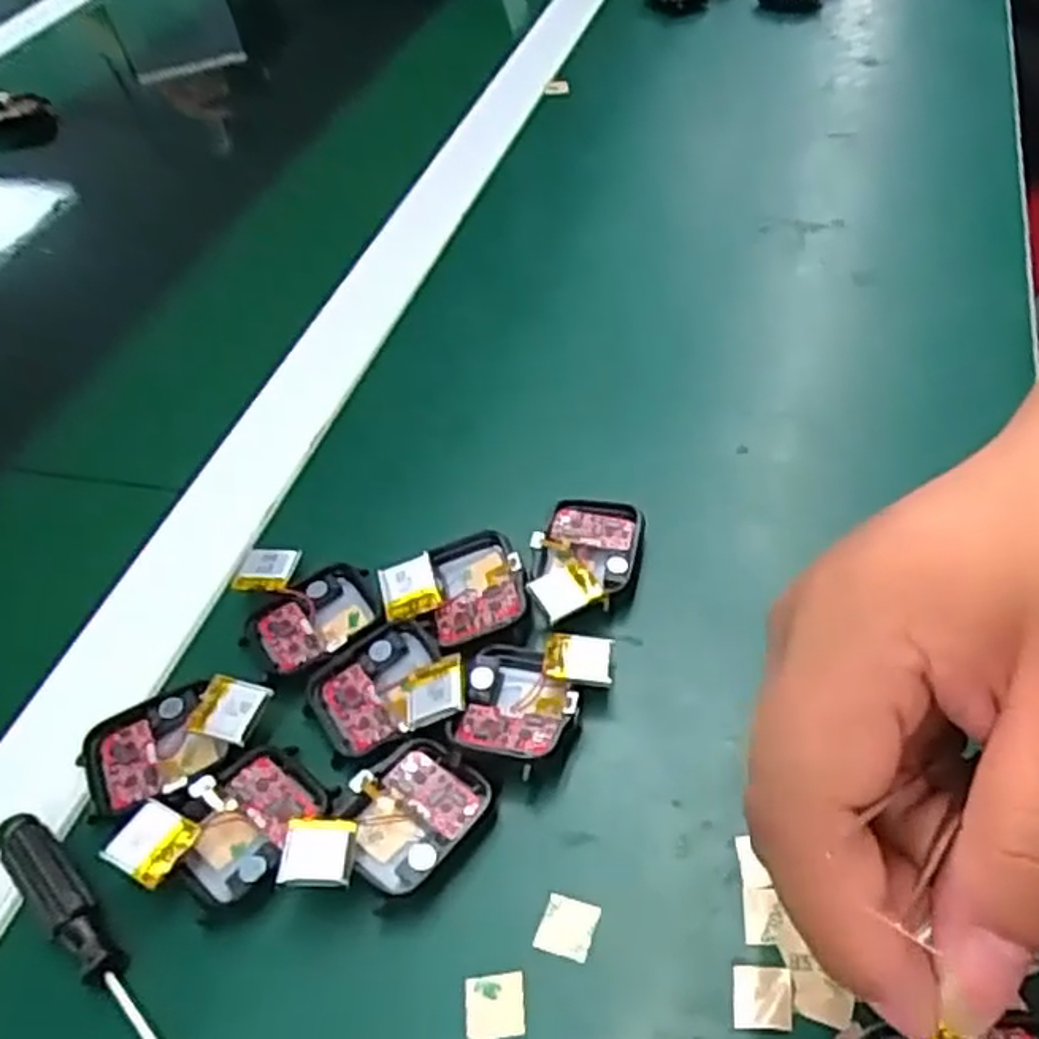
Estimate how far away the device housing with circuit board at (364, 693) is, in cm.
31.0
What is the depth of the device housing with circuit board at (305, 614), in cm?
33.0
